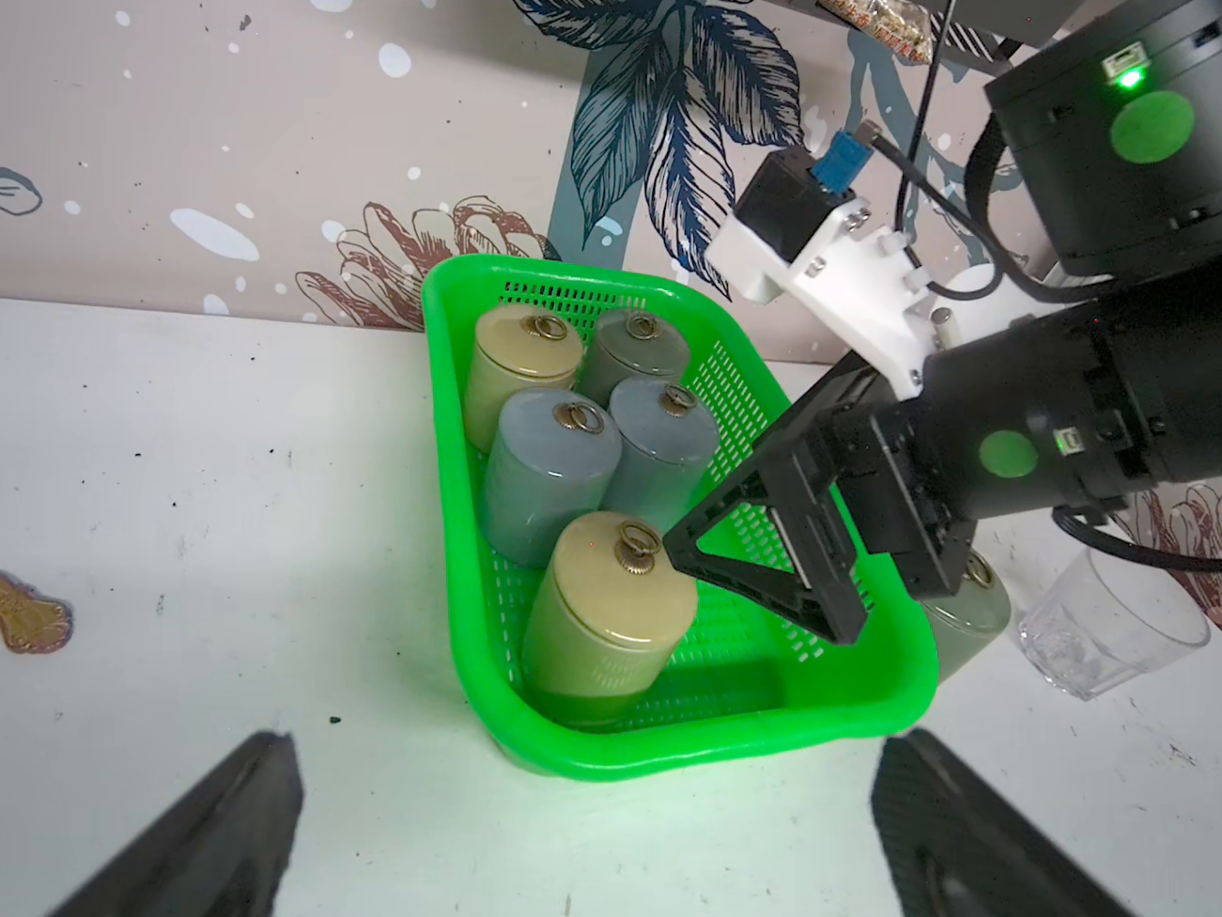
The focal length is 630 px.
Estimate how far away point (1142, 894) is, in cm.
38.0
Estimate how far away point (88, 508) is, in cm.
36.7
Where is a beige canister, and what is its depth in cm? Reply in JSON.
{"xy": [530, 348], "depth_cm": 44.0}
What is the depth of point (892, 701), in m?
0.31
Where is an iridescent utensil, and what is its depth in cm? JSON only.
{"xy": [29, 617], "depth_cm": 31.6}
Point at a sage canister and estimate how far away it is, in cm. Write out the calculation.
Position in the image: (611, 617)
Opposite edges: (537, 596), (672, 651)
Size in the image = √((672 − 537)² + (651 − 596)²) = 146 px
True size ≈ 7.2 cm
Distance from the camera = focal length × true size / size in the image = 630 × 7.2 / 146 = 31.1 cm
